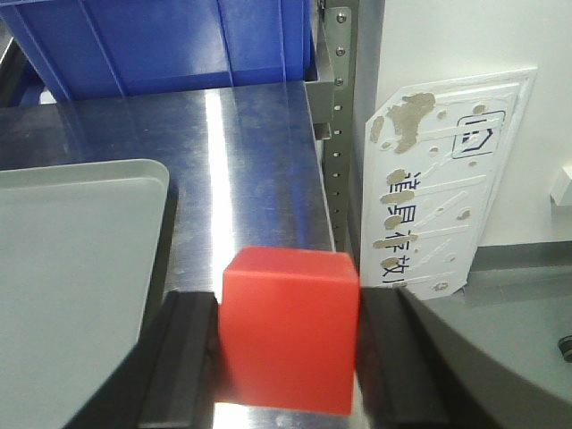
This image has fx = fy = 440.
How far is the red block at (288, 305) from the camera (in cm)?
10.6
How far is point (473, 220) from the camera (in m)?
1.022
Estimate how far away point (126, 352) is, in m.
0.295
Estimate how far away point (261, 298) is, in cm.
9.8
